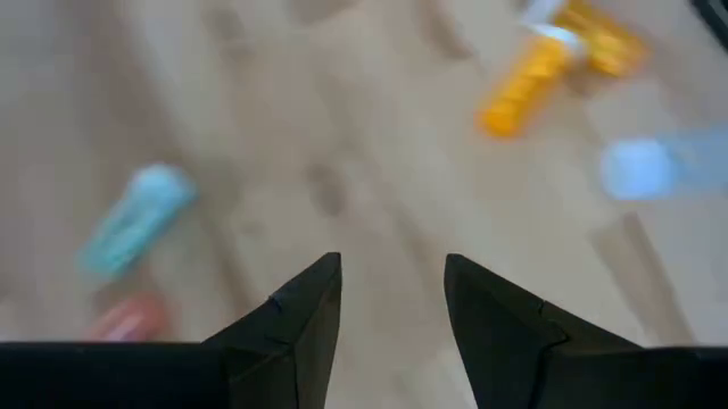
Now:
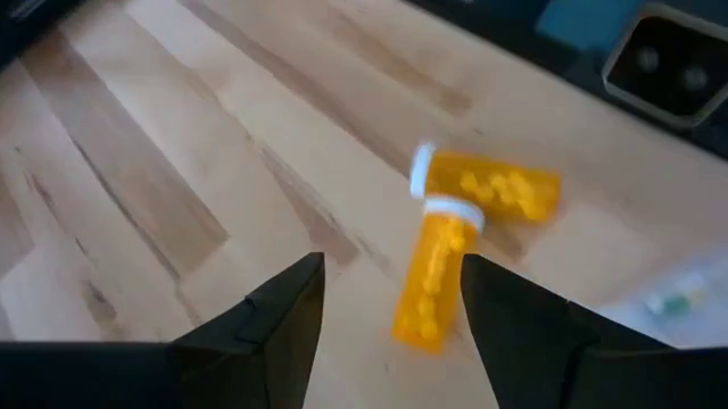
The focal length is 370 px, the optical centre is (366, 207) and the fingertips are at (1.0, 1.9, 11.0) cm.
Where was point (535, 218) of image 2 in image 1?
[612, 72]
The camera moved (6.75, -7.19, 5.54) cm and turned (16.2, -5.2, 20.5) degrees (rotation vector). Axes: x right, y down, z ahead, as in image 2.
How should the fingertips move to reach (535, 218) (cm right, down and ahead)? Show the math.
In image 1: (612, 72)
Lens distortion: small
Without the rotation = (612, 72) rotated by (-16.2, 5.2, -20.5) degrees = (593, 97)
Disparity in y = 97 - 218 = -121 px
Pixels from centre = 97 - 207 = -110 px
Depth = (focal length × move down - pixels from centre × move ahead) / disparity = (370 × (-7.19) - (-110) × 5.54) / (-121) = (-2660.3 - (-609.4)) / (-121) = -2050.9 / (-121) = 16.9 cm
Right of the camera = (x - centre x) × depth / focal length = (535 - 366) × 16.9 / 370 = 7.7 cm
Down from the camera = (y - centre y) × depth / focal length = (218 - 207) × 16.9 / 370 = 0.5 cm
From the fingertips = (right, down, depth) - fingertips = (7.7, 0.5, 16.9) - (1.0, 1.9, 11.0) = (6.7, -1.4, 5.9) cm
Between the fingers? no
